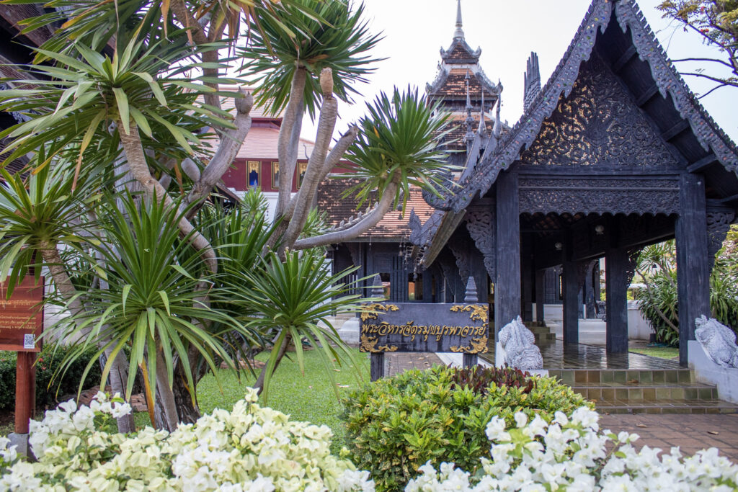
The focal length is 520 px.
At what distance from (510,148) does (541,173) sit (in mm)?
761

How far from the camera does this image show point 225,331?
117 inches

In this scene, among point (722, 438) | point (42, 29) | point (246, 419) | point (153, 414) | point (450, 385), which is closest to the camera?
point (246, 419)

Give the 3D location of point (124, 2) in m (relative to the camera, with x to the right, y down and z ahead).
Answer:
(-1.45, -1.44, 3.08)

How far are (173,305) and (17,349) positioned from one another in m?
1.63

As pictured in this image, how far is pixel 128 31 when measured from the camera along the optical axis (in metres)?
3.41

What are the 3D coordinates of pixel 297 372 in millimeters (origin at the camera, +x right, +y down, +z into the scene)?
(-1302, 2303, 9461)

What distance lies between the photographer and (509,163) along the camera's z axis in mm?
5992

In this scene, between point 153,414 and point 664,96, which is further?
point 664,96

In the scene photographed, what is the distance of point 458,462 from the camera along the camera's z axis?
110 inches

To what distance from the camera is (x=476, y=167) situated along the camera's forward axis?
621 cm

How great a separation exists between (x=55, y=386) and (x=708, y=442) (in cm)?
718

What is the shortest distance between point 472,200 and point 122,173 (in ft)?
13.6

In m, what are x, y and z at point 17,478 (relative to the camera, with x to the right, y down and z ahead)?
(-1.22, 0.81, 1.81)

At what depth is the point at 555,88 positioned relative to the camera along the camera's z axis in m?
6.02

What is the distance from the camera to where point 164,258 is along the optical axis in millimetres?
2605

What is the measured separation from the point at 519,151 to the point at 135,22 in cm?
422

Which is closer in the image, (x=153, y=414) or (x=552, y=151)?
(x=153, y=414)

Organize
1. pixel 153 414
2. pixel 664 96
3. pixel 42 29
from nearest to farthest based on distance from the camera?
pixel 153 414 < pixel 664 96 < pixel 42 29

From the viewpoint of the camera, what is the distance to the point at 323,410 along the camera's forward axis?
241 inches

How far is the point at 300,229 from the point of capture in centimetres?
353

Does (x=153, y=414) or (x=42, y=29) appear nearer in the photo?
(x=153, y=414)

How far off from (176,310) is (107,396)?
20.2 inches
